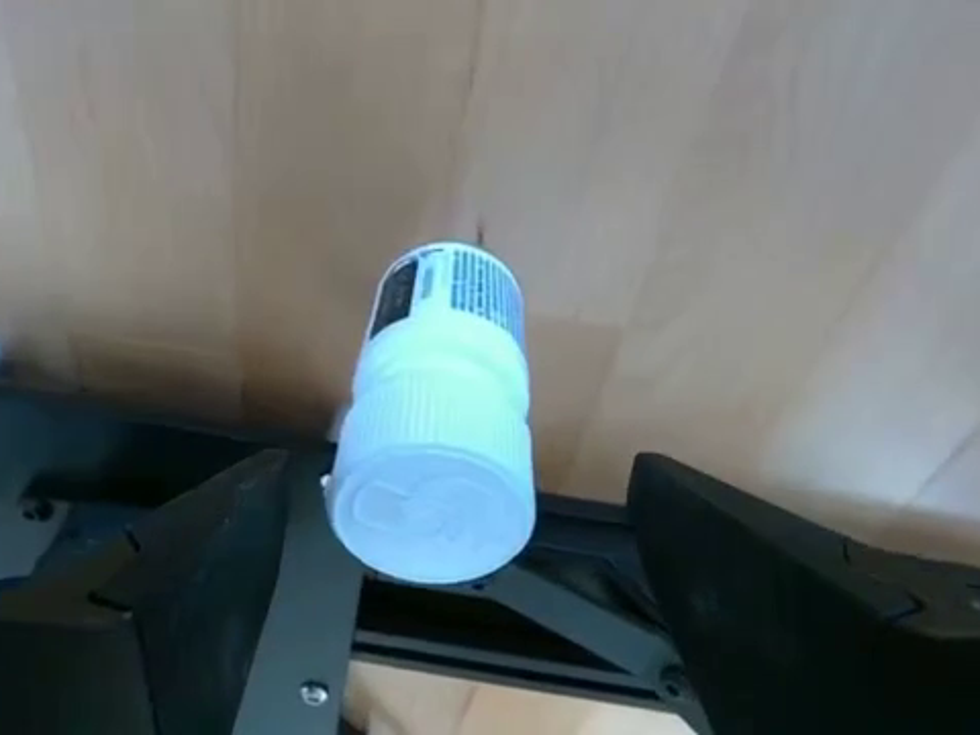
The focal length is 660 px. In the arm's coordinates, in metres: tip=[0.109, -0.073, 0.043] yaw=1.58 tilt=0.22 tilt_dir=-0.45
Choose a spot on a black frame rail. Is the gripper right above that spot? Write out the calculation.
Black frame rail: pixel (47, 442)
Spot straight below the gripper: (460, 488)
Gap right in the picture ~ -0.091 m
Gap up in the picture ~ -0.015 m, after correcting for the viewing angle (in raw pixels, the point is above the landing spot)
Picture right, in the arm's axes = (cos(yaw), sin(yaw)) = (cos(1.58), sin(1.58)) = (-0.009, 1.000)
Picture up, in the arm's axes = (-sin(yaw), cos(yaw)) = (-1.000, -0.009)
Move = gap right * picture right + gap up * picture up = -0.091 * (-0.009, 1.000) + (-0.015) * (-1.000, -0.009) = (0.016, -0.091) m
Goal = tip + move = (0.109, -0.073) + (0.016, -0.091) = (0.125, -0.164) m
Distance to move = sqrt(0.016**2 + (-0.091)**2) = 0.092 m
Lined up (within 0.02 m)? 0.092 >= 0.02, so no
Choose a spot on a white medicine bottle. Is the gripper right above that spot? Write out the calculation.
White medicine bottle: pixel (437, 415)
Spot straight below the gripper: (460, 488)
Gap right in the picture ~ -0.004 m
Gap up in the picture ~ 0.019 m
Picture right, in the arm's axes = (cos(yaw), sin(yaw)) = (cos(1.58), sin(1.58)) = (-0.009, 1.000)
Picture up, in the arm's axes = (-sin(yaw), cos(yaw)) = (-1.000, -0.009)
Move = gap right * picture right + gap up * picture up = -0.004 * (-0.009, 1.000) + 0.019 * (-1.000, -0.009) = (-0.019, -0.004) m
Goal = tip + move = (0.109, -0.073) + (-0.019, -0.004) = (0.090, -0.077) m
Distance to move = sqrt((-0.019)**2 + (-0.004)**2) = 0.019 m
Lined up (within 0.02 m)? 0.019 < 0.02, so yes
